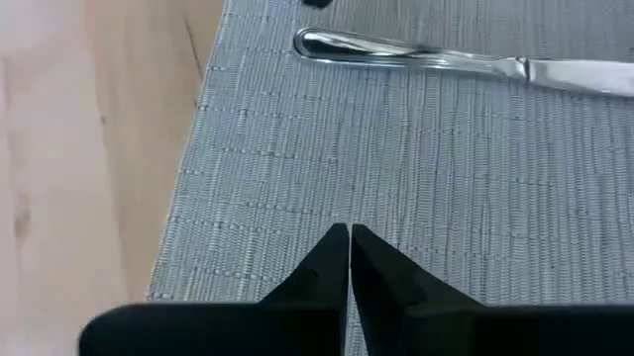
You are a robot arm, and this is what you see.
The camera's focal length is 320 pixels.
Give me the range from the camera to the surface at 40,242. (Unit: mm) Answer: About 144 millimeters from the camera.
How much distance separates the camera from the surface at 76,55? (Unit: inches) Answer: I'd estimate 6.6 inches.
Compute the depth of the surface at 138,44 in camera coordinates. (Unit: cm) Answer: Roughly 16.8 centimeters.
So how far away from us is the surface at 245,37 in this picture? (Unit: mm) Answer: Looks like 166 millimeters.
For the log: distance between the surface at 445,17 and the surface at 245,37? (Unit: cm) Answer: Approximately 10.4 centimeters.
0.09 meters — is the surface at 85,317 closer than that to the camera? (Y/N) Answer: N
